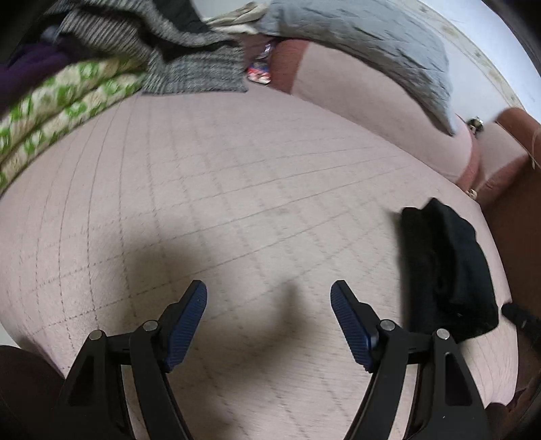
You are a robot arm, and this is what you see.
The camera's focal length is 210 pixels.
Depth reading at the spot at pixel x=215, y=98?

13.9 inches

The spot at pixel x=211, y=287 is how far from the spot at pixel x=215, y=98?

14.8 inches

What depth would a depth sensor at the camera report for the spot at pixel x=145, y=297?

4.9 inches

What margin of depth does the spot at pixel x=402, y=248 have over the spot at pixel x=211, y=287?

3.3 inches

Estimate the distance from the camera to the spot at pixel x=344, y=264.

7.6 inches

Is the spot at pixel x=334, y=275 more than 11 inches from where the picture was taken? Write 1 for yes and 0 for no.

0

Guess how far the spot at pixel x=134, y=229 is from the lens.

6.0 inches

